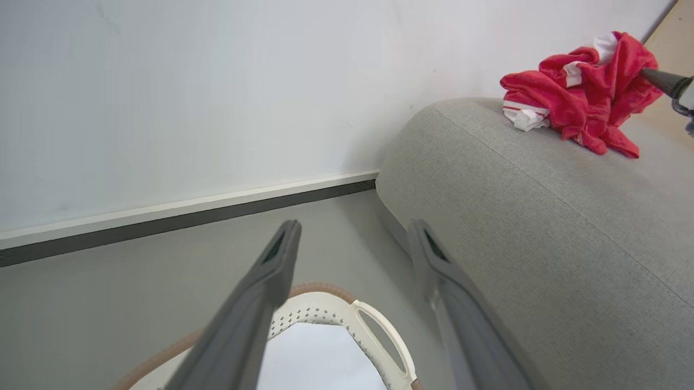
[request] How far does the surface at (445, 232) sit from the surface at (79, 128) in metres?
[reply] 0.574m
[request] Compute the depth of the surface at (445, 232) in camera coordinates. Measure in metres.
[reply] 0.464m
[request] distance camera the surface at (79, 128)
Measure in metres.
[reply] 0.347m
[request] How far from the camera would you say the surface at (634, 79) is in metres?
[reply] 0.369m
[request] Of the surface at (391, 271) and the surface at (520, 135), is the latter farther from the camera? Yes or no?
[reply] No
